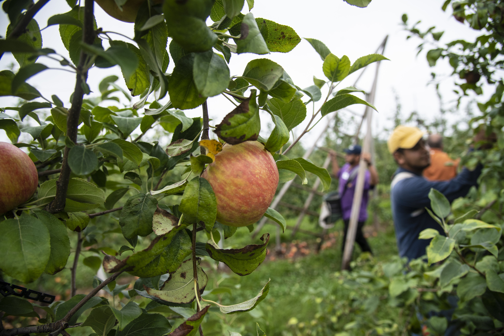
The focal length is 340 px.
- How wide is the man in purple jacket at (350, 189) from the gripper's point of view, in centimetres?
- About 50.5 centimetres.
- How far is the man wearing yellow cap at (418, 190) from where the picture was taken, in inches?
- About 88.1 inches.
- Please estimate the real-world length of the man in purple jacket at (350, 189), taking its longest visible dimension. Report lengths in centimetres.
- About 138.0 centimetres.
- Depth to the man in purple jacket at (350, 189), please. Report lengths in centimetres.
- About 432.5 centimetres.
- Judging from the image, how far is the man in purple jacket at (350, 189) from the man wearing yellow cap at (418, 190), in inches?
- About 82.5 inches.
